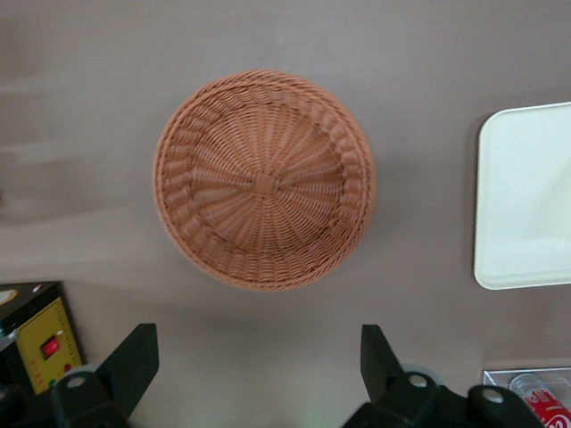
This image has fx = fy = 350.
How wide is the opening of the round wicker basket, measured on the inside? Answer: Roughly 27 centimeters
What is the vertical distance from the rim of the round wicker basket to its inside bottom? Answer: Roughly 5 centimeters
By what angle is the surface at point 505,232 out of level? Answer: Roughly 0°
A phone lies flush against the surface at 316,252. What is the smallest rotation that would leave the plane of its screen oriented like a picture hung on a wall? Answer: Roughly 35°
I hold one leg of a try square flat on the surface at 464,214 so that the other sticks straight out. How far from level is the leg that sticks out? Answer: Roughly 90°
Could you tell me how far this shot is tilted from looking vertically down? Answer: Roughly 17°
